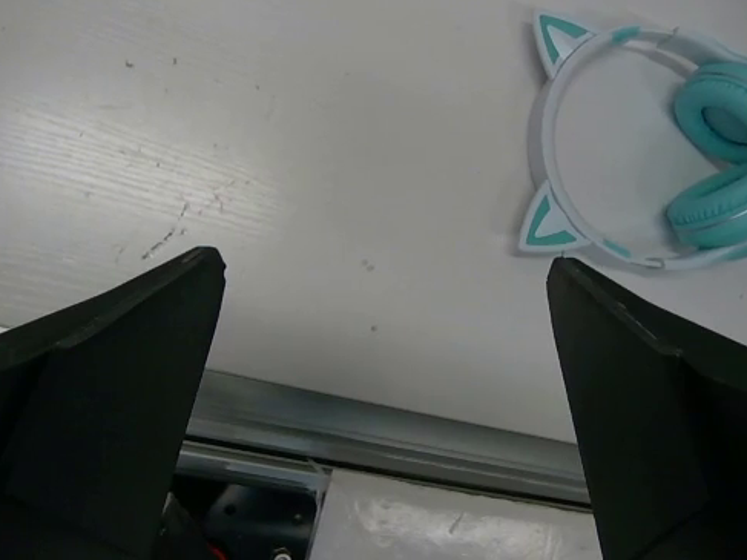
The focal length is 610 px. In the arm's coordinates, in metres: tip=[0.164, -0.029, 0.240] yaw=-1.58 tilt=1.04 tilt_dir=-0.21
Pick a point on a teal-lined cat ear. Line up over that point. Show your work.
Teal-lined cat ear: at (562, 34)
Where the gripper would land: (275, 268)
Error right in the picture ≈ 0.190 m
Error up in the picture ≈ 0.166 m
Picture right, in the arm's axes = (cos(yaw), sin(yaw)) = (cos(-1.58), sin(-1.58)) = (-0.009, -1.000)
Picture up, in the arm's axes = (-sin(yaw), cos(yaw)) = (1.000, -0.009)
Move = error right * picture right + error up * picture up = 0.190 * (-0.009, -1.000) + 0.166 * (1.000, -0.009) = (0.164, -0.191) m
Goal = tip + move = (0.164, -0.029) + (0.164, -0.191) = (0.328, -0.220) m
Length of the move = sqrt(0.164^2 + (-0.191)^2) = 0.252 m
Lined up before moving (within 0.02 m)? 0.252 >= 0.02, so no
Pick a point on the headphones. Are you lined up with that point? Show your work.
Headphones: at (738, 106)
Where the gripper would land: (275, 268)
Error right in the picture ≈ 0.308 m
Error up in the picture ≈ 0.115 m
Picture right, in the arm's axes = (cos(yaw), sin(yaw)) = (cos(-1.58), sin(-1.58)) = (-0.009, -1.000)
Picture up, in the arm's axes = (-sin(yaw), cos(yaw)) = (1.000, -0.009)
Move = error right * picture right + error up * picture up = 0.308 * (-0.009, -1.000) + 0.115 * (1.000, -0.009) = (0.112, -0.309) m
Goal = tip + move = (0.164, -0.029) + (0.112, -0.309) = (0.276, -0.338) m
Length of the move = sqrt(0.112^2 + (-0.309)^2) = 0.329 m
Lined up (within 0.02 m)? 0.329 >= 0.02, so no
